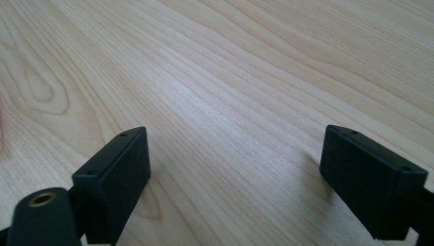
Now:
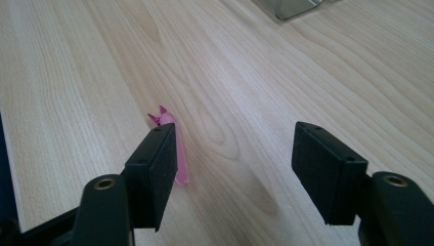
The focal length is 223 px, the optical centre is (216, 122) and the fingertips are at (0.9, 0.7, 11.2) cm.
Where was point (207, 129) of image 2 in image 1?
[33, 90]
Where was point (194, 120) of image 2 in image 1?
[19, 83]
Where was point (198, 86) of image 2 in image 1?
[28, 49]
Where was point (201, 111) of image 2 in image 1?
[28, 73]
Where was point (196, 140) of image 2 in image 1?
[17, 103]
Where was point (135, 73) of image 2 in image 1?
out of view
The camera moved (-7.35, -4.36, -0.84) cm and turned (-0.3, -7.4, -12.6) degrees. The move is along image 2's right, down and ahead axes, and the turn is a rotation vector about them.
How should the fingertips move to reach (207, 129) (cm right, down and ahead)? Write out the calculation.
Match in image 1: (33, 90)
Lens distortion: small
Corrected for the turn = (33, 90) rotated by (0.3, 7.4, 12.6) degrees = (87, 59)
Shift in x = 87 − 207 = -120 px
Pixels from centre = 87 − 216 = -129 px
Depth = (focal length × move right − pixels from centre × move ahead) ÷ shift = (223 × (-7.35) − (-129) × (-0.84)) ÷ (-120) = (-1639.05 − 108.36) ÷ (-120) = -1747.41 ÷ (-120) = 14.6 cm
Right of the camera = (x − centre x) × depth ÷ focal length = (207 − 216) × 14.6 ÷ 223 = -0.6 cm
Down from the camera = (y − centre y) × depth ÷ focal length = (129 − 122) × 14.6 ÷ 223 = 0.5 cm
From the fingertips = (right, down, depth) − fingertips = (-0.6, 0.5, 14.6) − (0.9, 0.7, 11.2) = (-1.5, -0.2, 3.4) cm
Would the fingertips close on that exact spot? no
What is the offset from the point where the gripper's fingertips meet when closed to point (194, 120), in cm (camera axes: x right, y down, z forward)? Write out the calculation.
Match in image 1: (19, 83)
Lens distortion: small
Corrected for the turn = (19, 83) rotated by (0.3, 7.4, 12.6) degrees = (77, 50)
Shift in x = 77 − 194 = -117 px
Pixels from centre = 77 − 216 = -139 px
Depth = (focal length × move right − pixels from centre × move ahead) ÷ shift = (223 × (-7.35) − (-139) × (-0.84)) ÷ (-117) = (-1639.05 − 116.76) ÷ (-117) = -1755.81 ÷ (-117) = 15.0 cm
Right of the camera = (x − centre x) × depth ÷ focal length = (194 − 216) × 15.0 ÷ 223 = -1.5 cm
Down from the camera = (y − centre y) × depth ÷ focal length = (120 − 122) × 15.0 ÷ 223 = -0.1 cm
From the fingertips = (right, down, depth) − fingertips = (-1.5, -0.1, 15.0) − (0.9, 0.7, 11.2) = (-2.4, -0.8, 3.8) cm
Would the fingertips close on that exact spot? no
